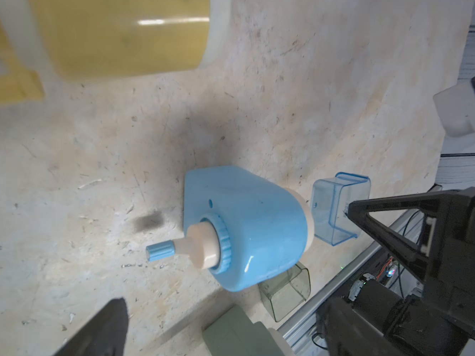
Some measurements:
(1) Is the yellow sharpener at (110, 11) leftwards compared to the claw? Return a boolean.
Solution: true
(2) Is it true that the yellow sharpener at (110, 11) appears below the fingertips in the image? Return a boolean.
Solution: false
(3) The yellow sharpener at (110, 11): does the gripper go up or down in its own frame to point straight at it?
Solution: up
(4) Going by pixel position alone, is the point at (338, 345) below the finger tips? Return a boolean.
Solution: true
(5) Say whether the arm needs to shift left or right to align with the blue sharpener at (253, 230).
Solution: right
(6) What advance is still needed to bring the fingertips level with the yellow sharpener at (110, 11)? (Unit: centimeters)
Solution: 1.6
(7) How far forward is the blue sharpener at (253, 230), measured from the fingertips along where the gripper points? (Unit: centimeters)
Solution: 4.3
